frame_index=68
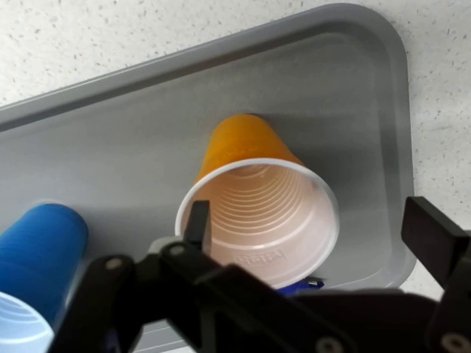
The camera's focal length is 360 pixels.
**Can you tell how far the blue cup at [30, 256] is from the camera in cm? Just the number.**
25.2

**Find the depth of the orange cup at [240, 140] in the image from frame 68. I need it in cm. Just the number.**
21.1

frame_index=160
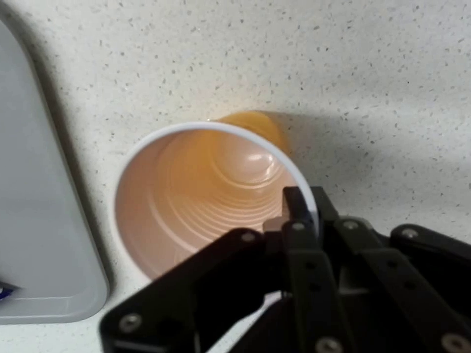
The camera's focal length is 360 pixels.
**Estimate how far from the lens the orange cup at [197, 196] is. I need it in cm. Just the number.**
20.7

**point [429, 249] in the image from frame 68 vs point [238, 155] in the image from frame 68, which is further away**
point [238, 155] in the image from frame 68

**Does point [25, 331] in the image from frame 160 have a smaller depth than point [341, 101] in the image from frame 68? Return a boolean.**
false

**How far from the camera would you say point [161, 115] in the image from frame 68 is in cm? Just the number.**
28.1

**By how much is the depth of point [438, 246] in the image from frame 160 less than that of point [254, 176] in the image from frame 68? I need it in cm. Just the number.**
17.8

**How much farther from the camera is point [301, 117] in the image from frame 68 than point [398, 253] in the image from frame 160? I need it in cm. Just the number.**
18.4

